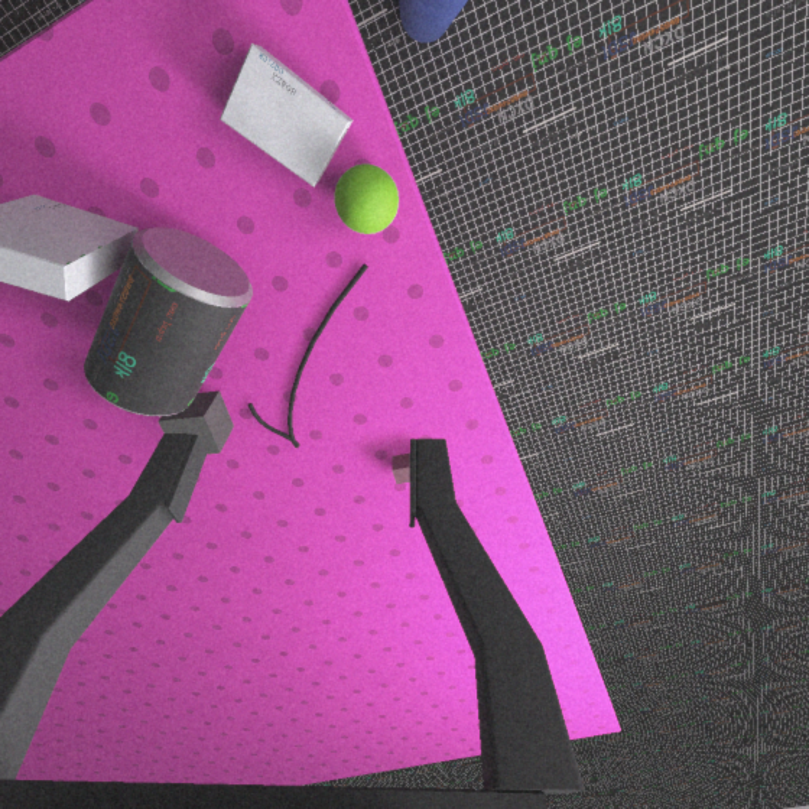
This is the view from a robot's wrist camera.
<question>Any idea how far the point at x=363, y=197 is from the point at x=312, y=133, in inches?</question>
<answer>~1.8 in</answer>
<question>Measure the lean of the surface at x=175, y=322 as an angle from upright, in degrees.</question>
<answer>~76°</answer>
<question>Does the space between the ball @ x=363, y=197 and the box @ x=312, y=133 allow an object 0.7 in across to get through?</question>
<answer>no</answer>
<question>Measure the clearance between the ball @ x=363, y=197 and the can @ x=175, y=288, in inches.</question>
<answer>~3.0 in</answer>
